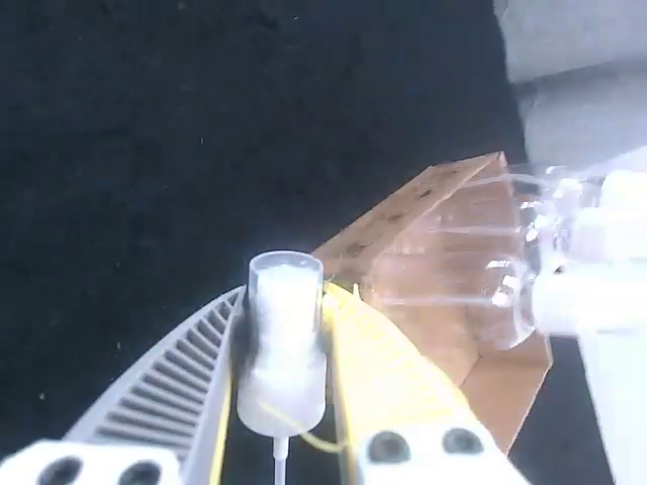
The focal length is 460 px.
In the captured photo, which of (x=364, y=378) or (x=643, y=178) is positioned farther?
(x=643, y=178)

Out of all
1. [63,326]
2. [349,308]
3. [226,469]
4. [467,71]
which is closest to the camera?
[349,308]

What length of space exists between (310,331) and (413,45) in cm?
29.0

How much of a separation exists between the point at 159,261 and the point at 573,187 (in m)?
0.206

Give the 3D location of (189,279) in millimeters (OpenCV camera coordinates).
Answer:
(-53, 18, 198)

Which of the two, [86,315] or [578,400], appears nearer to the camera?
[86,315]

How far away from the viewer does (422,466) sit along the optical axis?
0.073 m

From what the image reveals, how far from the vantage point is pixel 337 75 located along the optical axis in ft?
0.927

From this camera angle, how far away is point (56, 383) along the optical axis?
0.159 metres

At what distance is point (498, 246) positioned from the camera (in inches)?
9.86

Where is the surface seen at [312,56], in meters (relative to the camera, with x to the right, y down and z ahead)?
(0.000, -0.107, 0.270)

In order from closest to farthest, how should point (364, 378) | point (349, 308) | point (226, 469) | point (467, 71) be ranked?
point (364, 378) → point (349, 308) → point (226, 469) → point (467, 71)

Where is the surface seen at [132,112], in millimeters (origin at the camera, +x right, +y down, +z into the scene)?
(-76, -53, 194)

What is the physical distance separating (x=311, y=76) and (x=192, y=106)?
0.278 ft

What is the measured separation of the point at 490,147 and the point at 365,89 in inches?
6.58

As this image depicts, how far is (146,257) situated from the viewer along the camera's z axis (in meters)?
0.186

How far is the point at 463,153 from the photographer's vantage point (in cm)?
37.7

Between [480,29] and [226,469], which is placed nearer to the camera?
[226,469]

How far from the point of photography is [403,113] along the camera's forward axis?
326 millimetres

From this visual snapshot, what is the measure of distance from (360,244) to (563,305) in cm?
9.1

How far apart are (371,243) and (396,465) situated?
0.148m

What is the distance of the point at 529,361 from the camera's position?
327 millimetres

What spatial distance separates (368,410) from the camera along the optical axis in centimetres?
8.7
